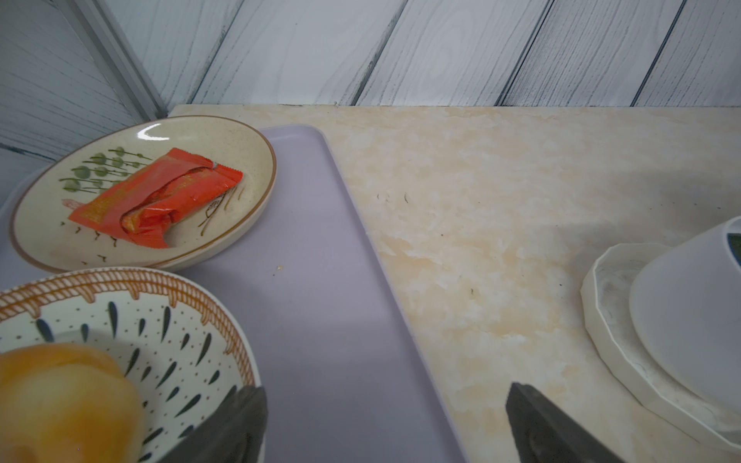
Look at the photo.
Prompt: Is the white pot near (x=685, y=290) still farther away than 100 mm along the line the tool tip is pointing? Return a boolean.
Response: False

Prompt: For the next grasp on the lilac tray near (x=299, y=282), shift left or shift right?
Response: left

Prompt: sideways offset the white pot near (x=685, y=290) vs gripper
In millimetres, please. Digits only. Positive means right.
Response: +171

